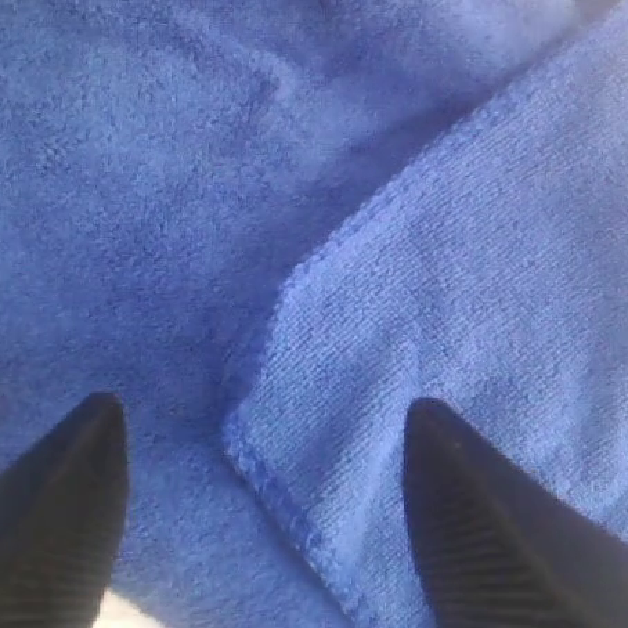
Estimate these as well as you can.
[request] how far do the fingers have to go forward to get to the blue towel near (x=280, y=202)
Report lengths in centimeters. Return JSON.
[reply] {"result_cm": 4.1}
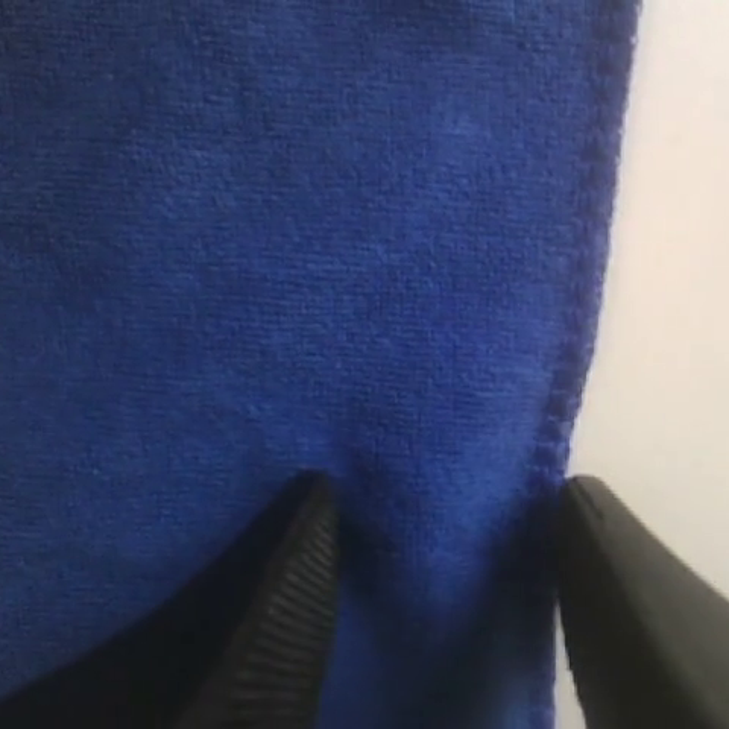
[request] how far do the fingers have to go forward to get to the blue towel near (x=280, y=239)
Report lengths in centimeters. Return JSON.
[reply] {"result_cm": 1.3}
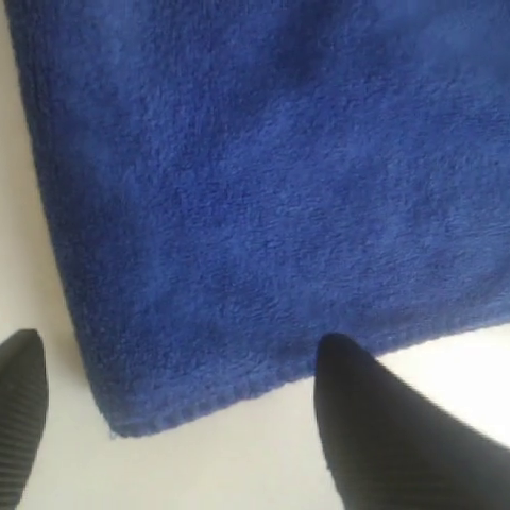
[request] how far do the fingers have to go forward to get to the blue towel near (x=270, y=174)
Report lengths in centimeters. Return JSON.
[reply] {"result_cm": 3.7}
